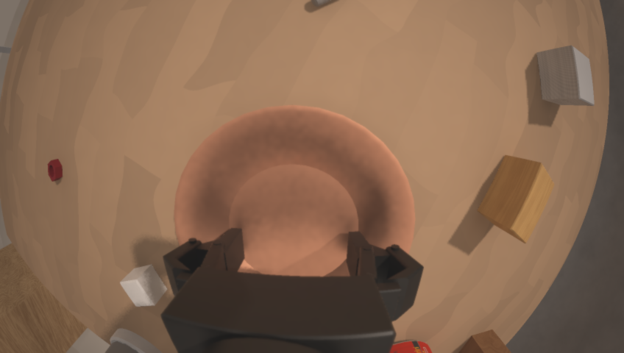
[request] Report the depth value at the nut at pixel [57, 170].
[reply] Approx. 4.9 inches.
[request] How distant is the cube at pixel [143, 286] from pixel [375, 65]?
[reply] Approx. 9.0 inches.
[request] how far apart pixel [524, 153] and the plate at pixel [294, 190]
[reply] Approx. 7.9 inches.
